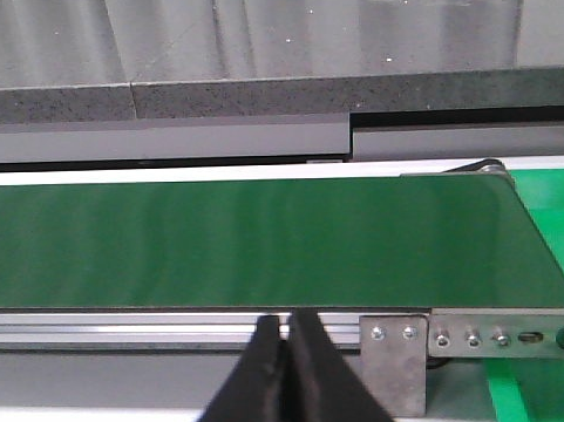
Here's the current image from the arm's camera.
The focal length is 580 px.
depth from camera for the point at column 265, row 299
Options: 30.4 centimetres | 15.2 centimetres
30.4 centimetres

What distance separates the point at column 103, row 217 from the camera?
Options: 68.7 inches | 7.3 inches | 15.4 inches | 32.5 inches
15.4 inches

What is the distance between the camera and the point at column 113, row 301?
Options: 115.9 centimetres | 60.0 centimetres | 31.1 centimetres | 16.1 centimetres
31.1 centimetres

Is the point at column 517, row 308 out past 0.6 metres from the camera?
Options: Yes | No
No

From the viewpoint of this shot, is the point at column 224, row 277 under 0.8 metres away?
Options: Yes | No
Yes

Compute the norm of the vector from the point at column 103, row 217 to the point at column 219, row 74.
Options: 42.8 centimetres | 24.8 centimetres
24.8 centimetres

